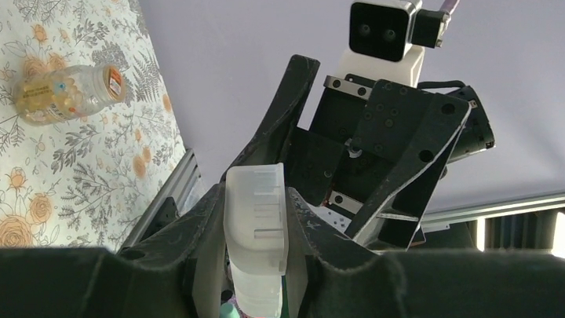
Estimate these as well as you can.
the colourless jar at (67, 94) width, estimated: 4.7 cm
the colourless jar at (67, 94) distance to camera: 31.7 cm
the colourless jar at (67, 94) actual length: 10.1 cm
